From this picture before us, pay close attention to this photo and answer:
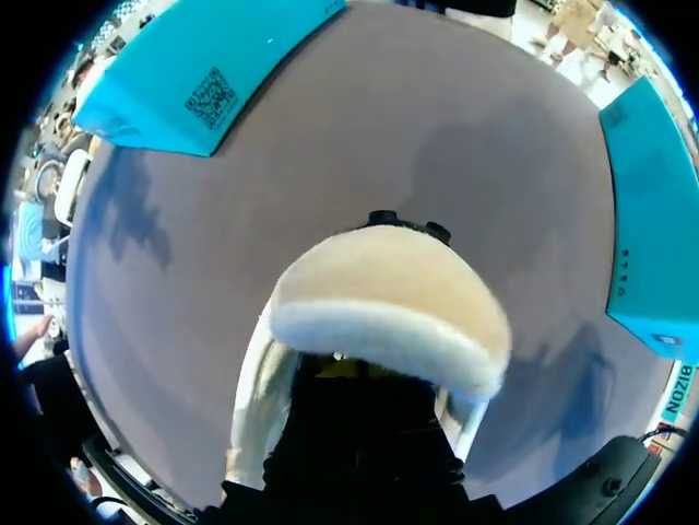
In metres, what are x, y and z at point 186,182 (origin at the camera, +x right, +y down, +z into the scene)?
(-0.168, -0.082, 0.156)

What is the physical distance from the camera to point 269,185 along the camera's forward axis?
151 mm

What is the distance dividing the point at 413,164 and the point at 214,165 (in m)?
0.166

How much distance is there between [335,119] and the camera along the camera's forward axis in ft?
0.494

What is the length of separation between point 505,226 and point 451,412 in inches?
5.14

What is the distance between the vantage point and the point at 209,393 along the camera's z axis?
14.7cm

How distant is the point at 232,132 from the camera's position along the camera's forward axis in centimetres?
15.6

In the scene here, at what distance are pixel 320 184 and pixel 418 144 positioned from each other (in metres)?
0.077

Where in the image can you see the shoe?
(383, 290)

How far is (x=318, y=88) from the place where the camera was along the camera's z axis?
6.03 inches

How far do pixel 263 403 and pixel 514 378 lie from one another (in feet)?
0.564

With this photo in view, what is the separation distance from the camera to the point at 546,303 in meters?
0.137

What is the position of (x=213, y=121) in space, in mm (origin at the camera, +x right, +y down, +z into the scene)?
(-127, -123, 132)

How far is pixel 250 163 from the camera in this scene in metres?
0.153

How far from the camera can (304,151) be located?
5.93 inches
